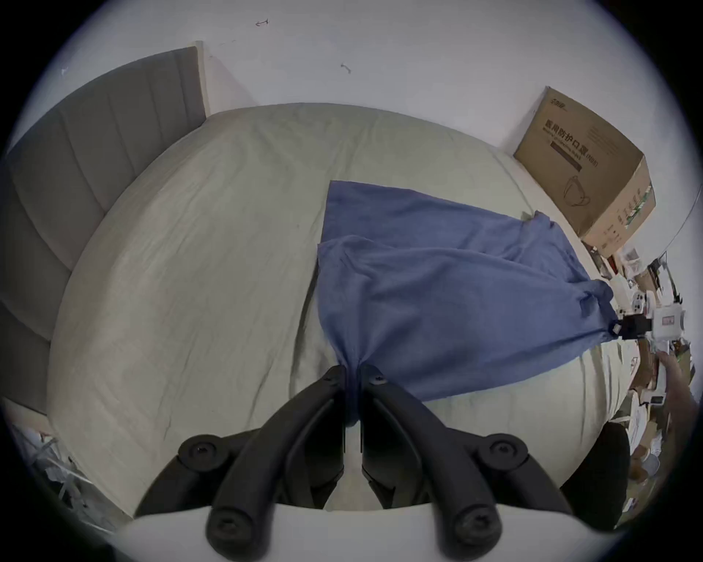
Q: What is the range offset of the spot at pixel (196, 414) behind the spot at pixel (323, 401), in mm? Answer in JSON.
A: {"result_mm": 66}
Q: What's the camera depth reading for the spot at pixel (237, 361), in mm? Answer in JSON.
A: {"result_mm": 166}
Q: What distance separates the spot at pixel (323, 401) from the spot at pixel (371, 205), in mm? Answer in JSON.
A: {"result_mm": 268}
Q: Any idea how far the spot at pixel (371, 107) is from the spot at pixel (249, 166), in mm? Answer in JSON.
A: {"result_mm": 657}
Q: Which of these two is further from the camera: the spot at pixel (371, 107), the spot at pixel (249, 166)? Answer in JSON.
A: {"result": "spot at pixel (371, 107)"}
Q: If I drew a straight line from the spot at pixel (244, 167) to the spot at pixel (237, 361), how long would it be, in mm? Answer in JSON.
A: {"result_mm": 338}
